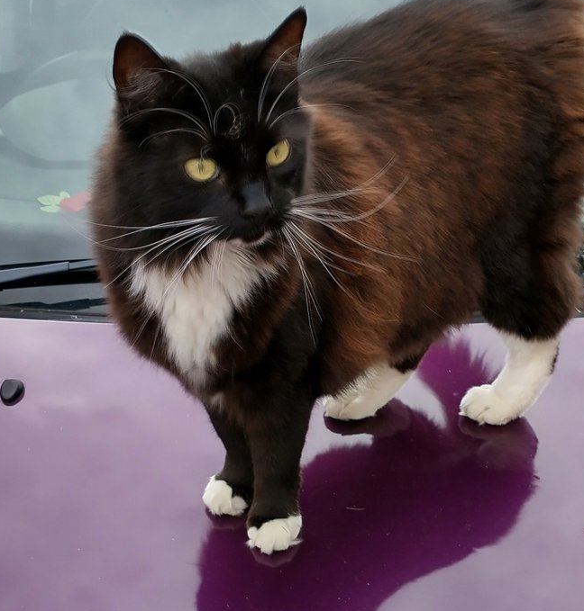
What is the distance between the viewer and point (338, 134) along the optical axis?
1.56 metres

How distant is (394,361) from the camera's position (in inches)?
65.3

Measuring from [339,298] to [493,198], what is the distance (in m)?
0.32

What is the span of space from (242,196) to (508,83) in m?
0.48

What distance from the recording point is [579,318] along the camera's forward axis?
5.62 ft

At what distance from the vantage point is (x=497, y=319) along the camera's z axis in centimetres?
172

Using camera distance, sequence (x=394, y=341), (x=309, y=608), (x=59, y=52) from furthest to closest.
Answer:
(x=59, y=52)
(x=394, y=341)
(x=309, y=608)

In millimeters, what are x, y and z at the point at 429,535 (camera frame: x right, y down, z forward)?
(179, 300, 1400)

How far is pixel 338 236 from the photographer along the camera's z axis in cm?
152

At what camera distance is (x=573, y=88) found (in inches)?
65.5

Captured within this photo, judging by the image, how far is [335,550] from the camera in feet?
4.59

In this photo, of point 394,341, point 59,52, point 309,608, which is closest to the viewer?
point 309,608

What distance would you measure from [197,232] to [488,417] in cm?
51

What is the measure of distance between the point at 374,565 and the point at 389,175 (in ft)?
1.81

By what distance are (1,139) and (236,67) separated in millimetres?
724

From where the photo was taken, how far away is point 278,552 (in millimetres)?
1393

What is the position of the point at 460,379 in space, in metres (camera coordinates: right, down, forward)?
(0.27, 0.12, 1.70)

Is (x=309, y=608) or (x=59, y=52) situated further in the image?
(x=59, y=52)

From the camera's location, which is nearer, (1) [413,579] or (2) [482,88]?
(1) [413,579]

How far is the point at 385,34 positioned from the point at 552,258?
0.44 meters

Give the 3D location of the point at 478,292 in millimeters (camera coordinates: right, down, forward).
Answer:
(294, -20, 1684)

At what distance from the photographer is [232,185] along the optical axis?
146 cm

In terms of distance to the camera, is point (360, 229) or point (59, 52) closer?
point (360, 229)
